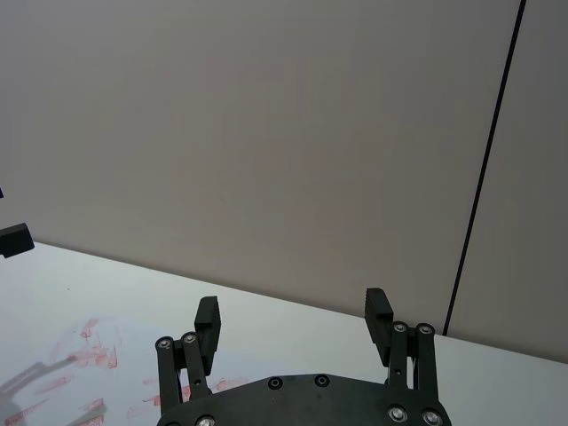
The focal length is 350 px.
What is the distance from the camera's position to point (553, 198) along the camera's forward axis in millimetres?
322

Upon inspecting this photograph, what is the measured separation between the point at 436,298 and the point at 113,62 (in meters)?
0.509

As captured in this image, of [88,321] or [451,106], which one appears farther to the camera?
[88,321]

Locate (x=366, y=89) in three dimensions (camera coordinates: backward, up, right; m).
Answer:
(-0.356, 0.127, 0.083)

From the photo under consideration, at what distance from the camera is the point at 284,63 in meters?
0.379

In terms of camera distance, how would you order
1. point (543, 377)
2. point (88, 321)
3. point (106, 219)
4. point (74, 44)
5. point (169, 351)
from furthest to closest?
1. point (106, 219)
2. point (74, 44)
3. point (88, 321)
4. point (543, 377)
5. point (169, 351)

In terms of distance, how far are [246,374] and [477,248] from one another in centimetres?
27.4

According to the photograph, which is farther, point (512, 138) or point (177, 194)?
point (177, 194)

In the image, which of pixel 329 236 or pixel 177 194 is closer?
pixel 329 236

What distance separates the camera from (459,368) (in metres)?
0.365

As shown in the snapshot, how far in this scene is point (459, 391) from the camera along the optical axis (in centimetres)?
34.1

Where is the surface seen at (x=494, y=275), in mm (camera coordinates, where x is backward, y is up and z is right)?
(-365, -66, 221)

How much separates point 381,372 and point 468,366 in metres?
0.093

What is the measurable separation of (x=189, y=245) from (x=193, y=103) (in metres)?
0.206

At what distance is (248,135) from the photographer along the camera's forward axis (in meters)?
0.425

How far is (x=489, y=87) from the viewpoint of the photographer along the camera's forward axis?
0.314m

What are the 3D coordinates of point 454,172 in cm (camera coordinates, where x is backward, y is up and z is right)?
(-34.8, 4.1, 17.0)

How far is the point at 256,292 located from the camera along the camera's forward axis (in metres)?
0.501

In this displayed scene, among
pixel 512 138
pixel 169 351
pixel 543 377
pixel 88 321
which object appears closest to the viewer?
pixel 169 351

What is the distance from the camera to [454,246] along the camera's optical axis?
1.218 feet

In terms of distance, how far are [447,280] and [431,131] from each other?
0.539 feet

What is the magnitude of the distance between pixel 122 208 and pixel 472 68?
508 mm

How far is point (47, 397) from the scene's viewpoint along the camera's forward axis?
1.105 feet
